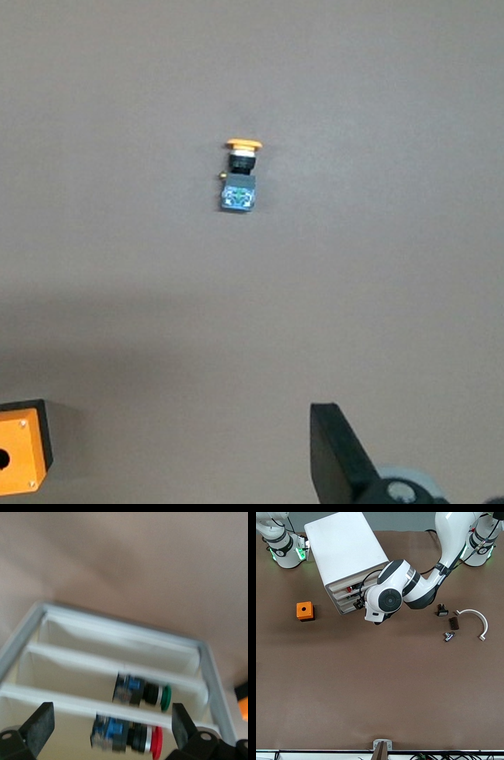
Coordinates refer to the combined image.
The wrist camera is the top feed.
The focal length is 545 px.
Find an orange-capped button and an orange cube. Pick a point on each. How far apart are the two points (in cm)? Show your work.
Orange-capped button: pixel (239, 176), depth: about 59.2 cm
Orange cube: pixel (14, 453), depth: about 56.6 cm
Difference across the image: about 37.7 cm
Depth difference = 59.2 - 56.6 = 2.6 cm
Total distance = sqrt(difference across the image^2 + depth difference^2) = sqrt(37.7^2 + 2.6^2) = 37.8 cm
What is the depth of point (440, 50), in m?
0.614
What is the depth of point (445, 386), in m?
0.619
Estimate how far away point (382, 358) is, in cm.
62.0
